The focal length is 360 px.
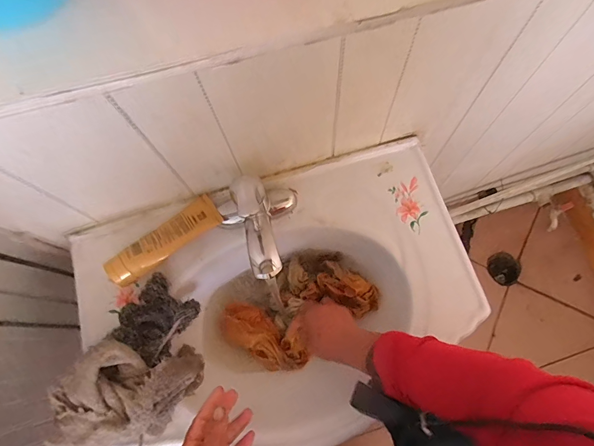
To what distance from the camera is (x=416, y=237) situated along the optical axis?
1.887 ft

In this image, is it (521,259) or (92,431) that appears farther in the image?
(521,259)

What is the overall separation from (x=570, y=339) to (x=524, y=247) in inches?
14.96

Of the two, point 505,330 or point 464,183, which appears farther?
point 505,330

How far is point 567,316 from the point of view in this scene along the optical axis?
1.237 m

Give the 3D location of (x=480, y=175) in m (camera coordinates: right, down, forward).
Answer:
(0.550, -0.142, 1.026)

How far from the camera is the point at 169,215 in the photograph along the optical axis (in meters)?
0.626

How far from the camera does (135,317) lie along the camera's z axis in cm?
53.4

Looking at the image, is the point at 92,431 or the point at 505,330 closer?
the point at 92,431

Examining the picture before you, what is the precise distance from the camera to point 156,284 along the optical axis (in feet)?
1.840

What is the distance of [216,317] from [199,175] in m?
0.258

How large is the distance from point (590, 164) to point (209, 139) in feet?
4.036

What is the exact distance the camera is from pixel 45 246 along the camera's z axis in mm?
621

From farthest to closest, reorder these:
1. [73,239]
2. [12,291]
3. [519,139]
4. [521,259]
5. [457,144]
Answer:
1. [521,259]
2. [519,139]
3. [457,144]
4. [73,239]
5. [12,291]

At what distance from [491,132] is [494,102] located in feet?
0.857

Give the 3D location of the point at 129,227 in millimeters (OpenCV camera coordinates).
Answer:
(-271, 7, 613)

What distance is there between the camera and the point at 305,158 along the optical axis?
1.971ft

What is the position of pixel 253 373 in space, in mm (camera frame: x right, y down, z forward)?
(-74, 266, 646)

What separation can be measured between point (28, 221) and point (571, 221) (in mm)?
1582

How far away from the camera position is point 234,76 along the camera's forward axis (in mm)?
393

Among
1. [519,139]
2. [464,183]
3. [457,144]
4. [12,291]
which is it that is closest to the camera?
[12,291]

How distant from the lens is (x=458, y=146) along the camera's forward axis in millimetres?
777

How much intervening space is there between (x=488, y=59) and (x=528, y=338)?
1171 mm
